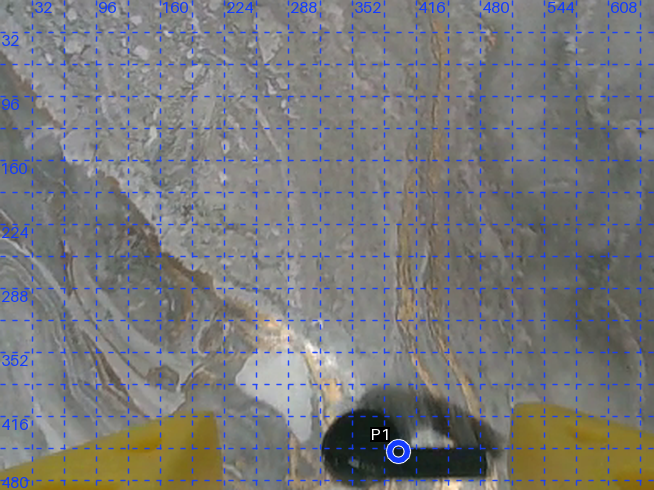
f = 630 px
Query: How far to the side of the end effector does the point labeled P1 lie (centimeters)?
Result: Something like 0.7 cm to the right.
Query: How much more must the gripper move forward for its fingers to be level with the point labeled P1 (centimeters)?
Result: 1.7 cm forward.
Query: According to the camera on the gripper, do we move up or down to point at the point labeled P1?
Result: Should be down.
